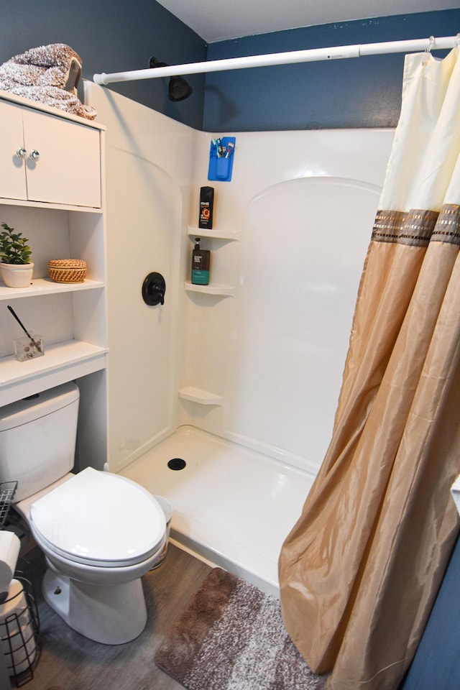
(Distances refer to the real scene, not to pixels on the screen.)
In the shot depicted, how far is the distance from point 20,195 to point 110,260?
0.54m

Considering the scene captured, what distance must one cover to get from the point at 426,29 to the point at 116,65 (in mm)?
1302

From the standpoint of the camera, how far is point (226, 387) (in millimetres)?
2297

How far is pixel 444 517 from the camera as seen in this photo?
3.18 ft

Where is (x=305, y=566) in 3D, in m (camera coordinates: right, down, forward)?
(0.28, 0.81, 1.31)

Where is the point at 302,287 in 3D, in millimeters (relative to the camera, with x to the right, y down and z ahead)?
(387, -306, 1921)

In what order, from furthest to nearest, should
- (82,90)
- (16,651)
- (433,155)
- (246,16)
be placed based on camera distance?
(246,16) → (82,90) → (16,651) → (433,155)

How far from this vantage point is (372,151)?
159cm

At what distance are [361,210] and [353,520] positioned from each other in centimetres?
134

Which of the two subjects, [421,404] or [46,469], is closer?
[421,404]

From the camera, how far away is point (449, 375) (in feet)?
2.83

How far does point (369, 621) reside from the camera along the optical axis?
1.00 meters

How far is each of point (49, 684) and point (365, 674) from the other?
1.00 m

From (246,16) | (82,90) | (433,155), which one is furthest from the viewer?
(246,16)

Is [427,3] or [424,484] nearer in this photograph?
[424,484]

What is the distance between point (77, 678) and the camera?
1.18 metres

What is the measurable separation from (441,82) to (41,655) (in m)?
2.13

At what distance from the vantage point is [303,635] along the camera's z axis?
4.13 feet

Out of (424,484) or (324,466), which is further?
(324,466)

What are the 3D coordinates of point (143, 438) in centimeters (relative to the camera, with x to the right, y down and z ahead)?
(-51, 55, 212)

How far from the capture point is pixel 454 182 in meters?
0.84

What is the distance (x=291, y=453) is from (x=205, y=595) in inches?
36.3

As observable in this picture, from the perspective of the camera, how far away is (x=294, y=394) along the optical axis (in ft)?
6.83
